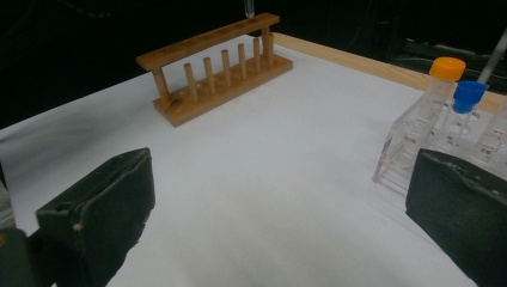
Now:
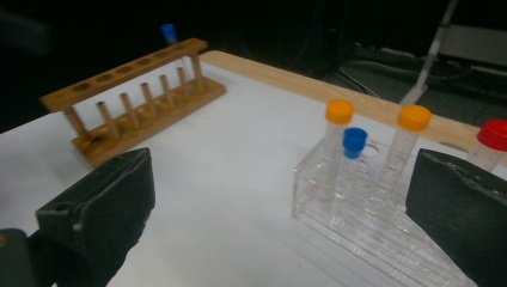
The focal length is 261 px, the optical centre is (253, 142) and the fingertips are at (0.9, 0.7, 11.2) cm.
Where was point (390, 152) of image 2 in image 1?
[494, 117]
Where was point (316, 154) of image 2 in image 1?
[411, 114]
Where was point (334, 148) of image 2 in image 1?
[430, 109]
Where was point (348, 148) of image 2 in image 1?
[460, 101]
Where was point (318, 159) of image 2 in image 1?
[413, 119]
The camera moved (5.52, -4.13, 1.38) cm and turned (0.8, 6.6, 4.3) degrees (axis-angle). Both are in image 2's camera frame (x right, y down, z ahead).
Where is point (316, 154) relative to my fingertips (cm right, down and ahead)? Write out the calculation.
Match in image 1: (411, 114)
Lens distortion: small
Corrected for the turn = (411, 114) rotated by (-0.8, -6.6, -4.3) degrees = (370, 109)
Disparity in x = 370 − 316 = 54 px
Pixels from centre = 370 − 253 = 117 px
Depth = (focal length × move right − pixels from centre × move ahead) / disparity = (261 × 5.52 − 117 × 1.38) / 54 = (1440.72 − 161.46) / 54 = 1279.26 / 54 = 23.7 cm
Right of the camera = (x − centre x) × depth / focal length = (316 − 253) × 23.7 / 261 = 5.7 cm
Down from the camera = (y − centre y) × depth / focal length = (154 − 142) × 23.7 / 261 = 1.1 cm
Offset = (right, down, depth) − fingertips = (5.7, 1.1, 23.7) − (0.9, 0.7, 11.2) = (4.8, 0.4, 12.5) cm
If I closed now, would that point be between the fingertips? no
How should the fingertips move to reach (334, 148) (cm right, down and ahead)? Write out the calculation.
Match in image 1: (430, 109)
Lens distortion: small
Corrected for the turn = (430, 109) rotated by (-0.8, -6.6, -4.3) degrees = (386, 104)
Disparity in x = 386 − 334 = 52 px
Pixels from centre = 386 − 253 = 133 px
Depth = (focal length × move right − pixels from centre × move ahead) / disparity = (261 × 5.52 − 133 × 1.38) / 52 = (1440.72 − 183.54) / 52 = 1257.18 / 52 = 24.2 cm
Right of the camera = (x − centre x) × depth / focal length = (334 − 253) × 24.2 / 261 = 7.5 cm
Down from the camera = (y − centre y) × depth / focal length = (148 − 142) × 24.2 / 261 = 0.6 cm
Offset = (right, down, depth) − fingertips = (7.5, 0.6, 24.2) − (0.9, 0.7, 11.2) = (6.6, -0.1, 13.0) cm
If I closed now, would that point be between the fingertips? no
